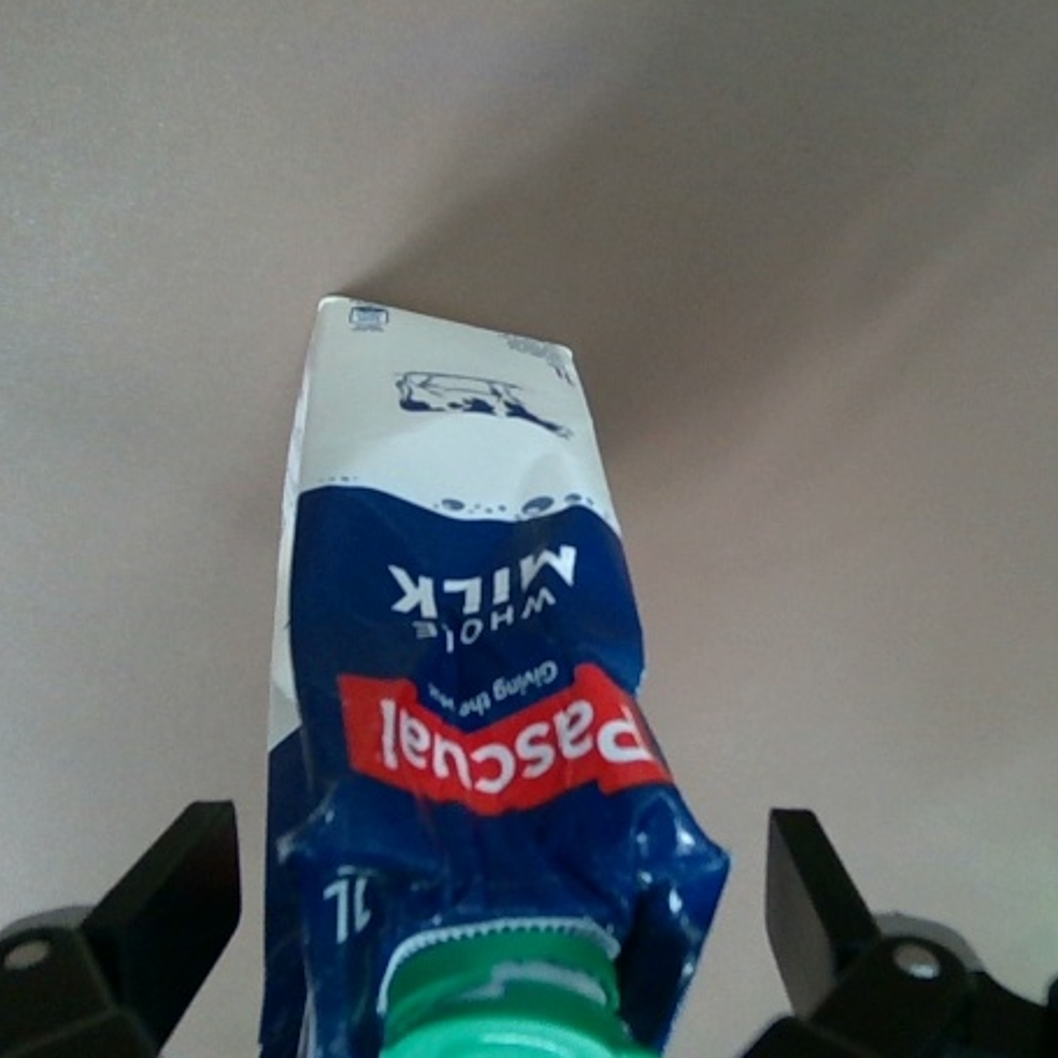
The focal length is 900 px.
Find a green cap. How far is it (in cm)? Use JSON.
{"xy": [501, 994], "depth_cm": 10.7}
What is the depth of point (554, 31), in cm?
22.6
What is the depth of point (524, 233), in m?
0.25
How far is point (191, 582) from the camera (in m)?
0.30
